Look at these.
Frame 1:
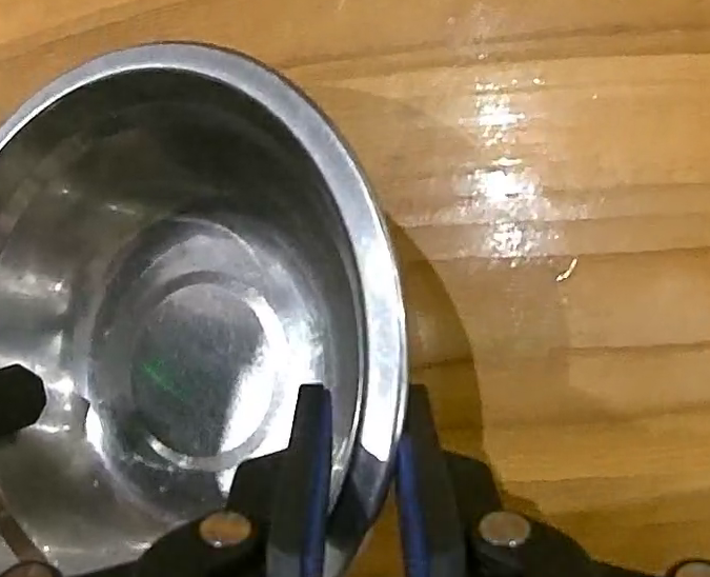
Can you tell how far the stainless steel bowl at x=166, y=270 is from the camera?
17.2 cm
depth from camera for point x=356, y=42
18.0 cm
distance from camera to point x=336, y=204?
11.6 cm
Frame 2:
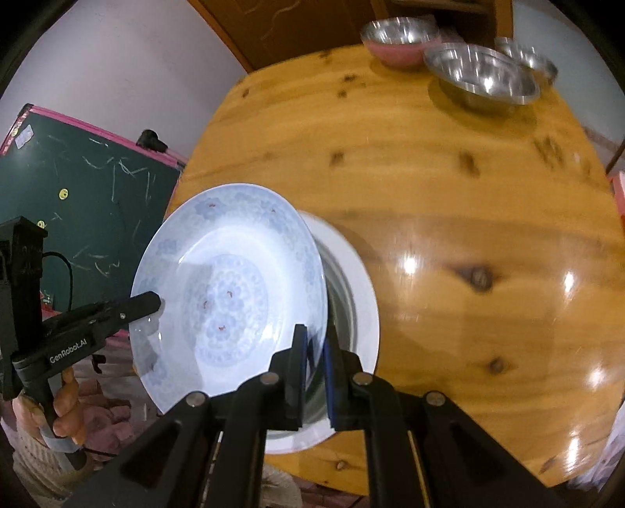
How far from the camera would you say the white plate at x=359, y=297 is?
16.8 cm
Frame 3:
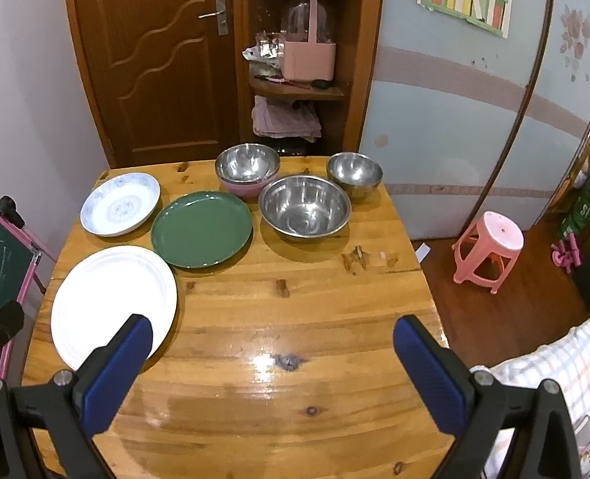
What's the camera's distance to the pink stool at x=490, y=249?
105.4 cm
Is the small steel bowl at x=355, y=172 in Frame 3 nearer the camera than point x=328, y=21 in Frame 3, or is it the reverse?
the small steel bowl at x=355, y=172 in Frame 3
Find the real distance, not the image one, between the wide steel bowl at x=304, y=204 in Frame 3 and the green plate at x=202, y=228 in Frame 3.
18.7 cm
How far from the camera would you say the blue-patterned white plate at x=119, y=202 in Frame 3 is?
50.3 cm
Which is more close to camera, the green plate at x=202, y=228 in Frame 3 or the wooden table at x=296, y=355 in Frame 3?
the wooden table
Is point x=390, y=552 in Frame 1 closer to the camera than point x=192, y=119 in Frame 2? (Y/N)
Y
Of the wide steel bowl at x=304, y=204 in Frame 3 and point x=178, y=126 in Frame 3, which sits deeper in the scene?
point x=178, y=126 in Frame 3
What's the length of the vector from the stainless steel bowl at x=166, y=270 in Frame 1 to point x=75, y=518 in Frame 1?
7.5 cm
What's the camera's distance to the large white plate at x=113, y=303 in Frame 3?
36.7 cm
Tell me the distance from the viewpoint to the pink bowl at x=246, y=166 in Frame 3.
53.6 cm
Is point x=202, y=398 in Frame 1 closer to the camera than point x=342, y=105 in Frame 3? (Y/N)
Y
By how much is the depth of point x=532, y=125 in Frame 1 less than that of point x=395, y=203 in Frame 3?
101.9 cm
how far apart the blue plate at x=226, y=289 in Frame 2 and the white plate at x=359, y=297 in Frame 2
9.6 cm
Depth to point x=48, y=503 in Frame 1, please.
15.8 cm
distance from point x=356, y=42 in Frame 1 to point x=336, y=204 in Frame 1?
8.6 cm
